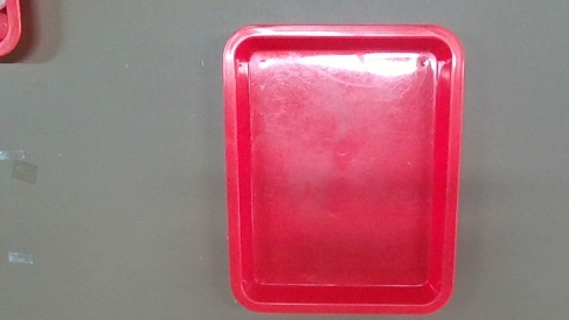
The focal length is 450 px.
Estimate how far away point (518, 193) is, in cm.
54.2
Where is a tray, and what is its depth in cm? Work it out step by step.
Position in the image: (344, 113)
Edge pixels: (343, 26), (343, 312)
Size in pixels = 312 - 26 = 286 px
Actual size ≈ 32.8 cm
Distance from the camera = focal length × actual size / size in pixels = 450 × 32.8 / 286 = 51.6 cm
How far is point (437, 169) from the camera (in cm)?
53.1
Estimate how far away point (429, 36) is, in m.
0.489
